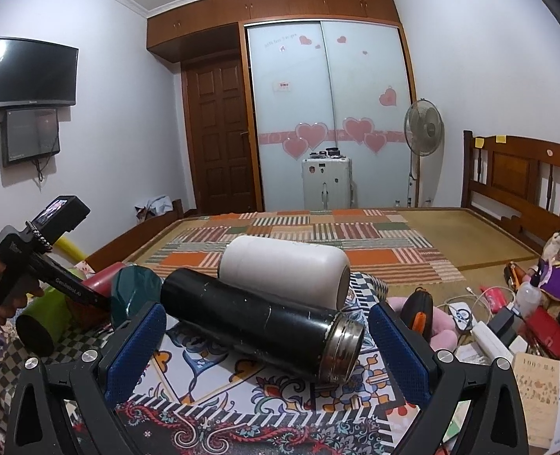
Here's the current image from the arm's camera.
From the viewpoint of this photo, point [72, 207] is 19.4 centimetres away.
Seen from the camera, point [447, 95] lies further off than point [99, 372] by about 122.1 centimetres.
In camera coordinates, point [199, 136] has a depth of 267.4 centimetres.
